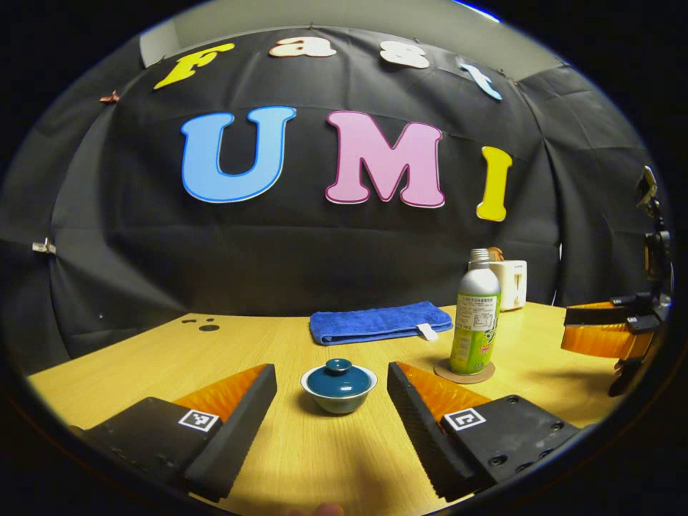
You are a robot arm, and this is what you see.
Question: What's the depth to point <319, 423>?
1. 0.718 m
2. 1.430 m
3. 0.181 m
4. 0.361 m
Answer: 3.

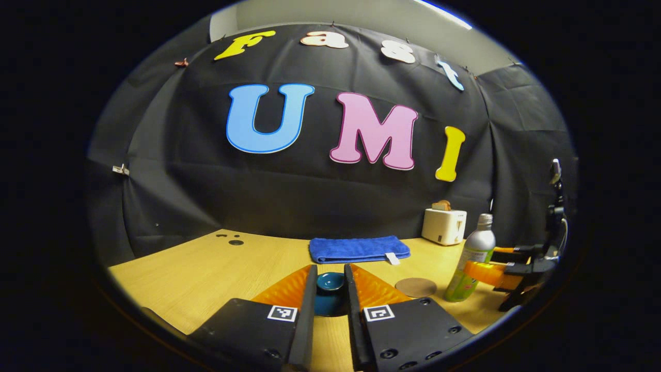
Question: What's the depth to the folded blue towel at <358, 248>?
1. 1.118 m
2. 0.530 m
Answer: 2.

